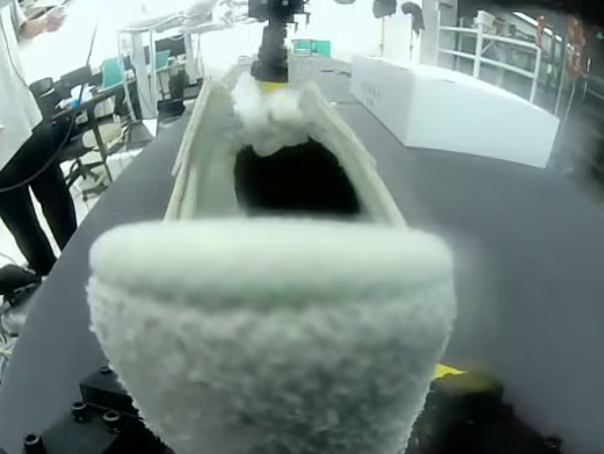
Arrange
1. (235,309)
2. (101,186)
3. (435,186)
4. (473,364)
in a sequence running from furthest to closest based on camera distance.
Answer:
(101,186)
(435,186)
(473,364)
(235,309)

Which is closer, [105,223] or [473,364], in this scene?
[473,364]

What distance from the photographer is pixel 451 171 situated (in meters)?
0.299

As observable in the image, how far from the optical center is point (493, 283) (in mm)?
164

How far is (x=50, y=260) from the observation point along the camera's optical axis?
84.4 cm

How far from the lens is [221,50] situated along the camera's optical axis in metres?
3.329

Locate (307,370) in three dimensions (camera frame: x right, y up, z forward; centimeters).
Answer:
(0.1, -2.2, 4.0)

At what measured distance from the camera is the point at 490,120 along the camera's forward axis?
0.321 metres

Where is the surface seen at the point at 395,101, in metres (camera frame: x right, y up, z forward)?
(0.134, 0.183, 0.370)

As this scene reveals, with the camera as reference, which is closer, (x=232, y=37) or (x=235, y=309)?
(x=235, y=309)

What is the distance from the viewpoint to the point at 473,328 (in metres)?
0.137

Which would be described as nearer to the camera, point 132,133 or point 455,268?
point 455,268

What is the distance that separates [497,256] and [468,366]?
10.7 centimetres

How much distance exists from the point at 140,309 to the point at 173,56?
14.535 ft

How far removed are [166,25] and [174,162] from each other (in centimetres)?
175.7

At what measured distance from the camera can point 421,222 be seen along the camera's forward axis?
218mm

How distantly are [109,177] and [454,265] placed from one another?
2.197 m

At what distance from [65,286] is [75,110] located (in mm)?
1907

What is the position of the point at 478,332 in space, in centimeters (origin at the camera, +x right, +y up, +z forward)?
(10.2, -5.8, 13.4)

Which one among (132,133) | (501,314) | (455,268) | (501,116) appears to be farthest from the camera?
(132,133)

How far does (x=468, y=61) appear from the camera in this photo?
319.4cm

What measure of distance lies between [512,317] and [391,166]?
0.204 meters

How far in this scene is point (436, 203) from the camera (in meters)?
0.242
